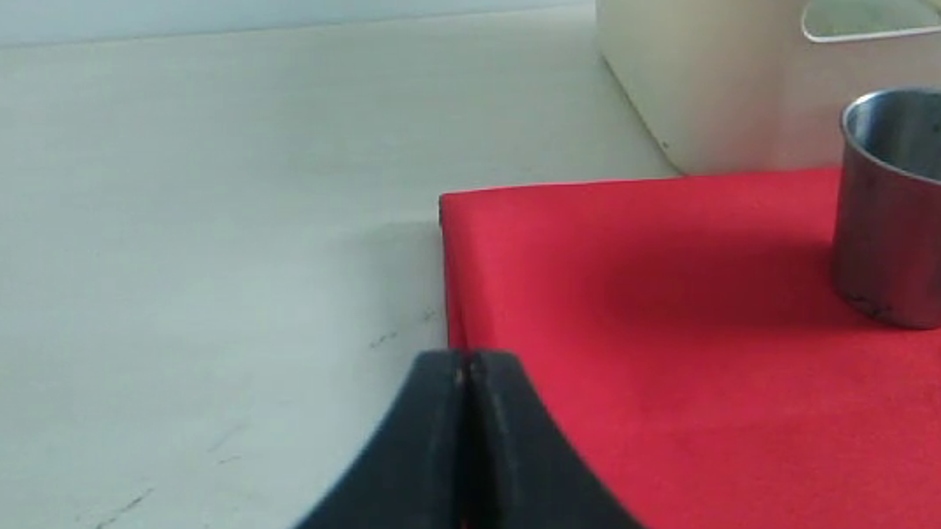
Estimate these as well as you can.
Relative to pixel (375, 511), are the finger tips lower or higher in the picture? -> higher
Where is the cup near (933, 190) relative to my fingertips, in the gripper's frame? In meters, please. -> 0.180 m right; 0.050 m down; 0.215 m forward
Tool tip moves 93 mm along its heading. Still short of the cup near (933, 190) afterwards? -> yes
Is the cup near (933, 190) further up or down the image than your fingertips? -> up
